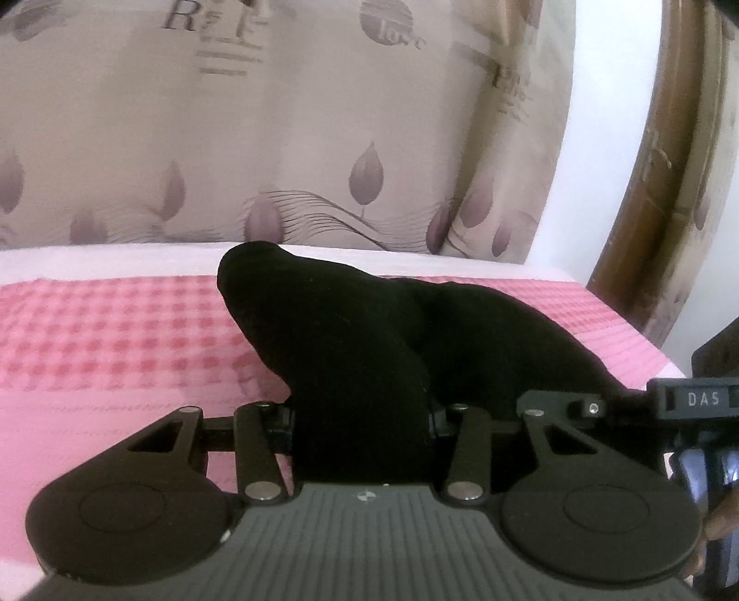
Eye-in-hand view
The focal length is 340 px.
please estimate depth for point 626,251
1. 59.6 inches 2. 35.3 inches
2
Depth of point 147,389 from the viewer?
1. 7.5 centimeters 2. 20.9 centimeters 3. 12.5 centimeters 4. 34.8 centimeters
2
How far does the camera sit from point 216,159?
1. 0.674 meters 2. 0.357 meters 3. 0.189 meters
2
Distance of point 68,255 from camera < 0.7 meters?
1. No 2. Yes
2
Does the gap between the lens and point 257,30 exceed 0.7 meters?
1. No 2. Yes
1
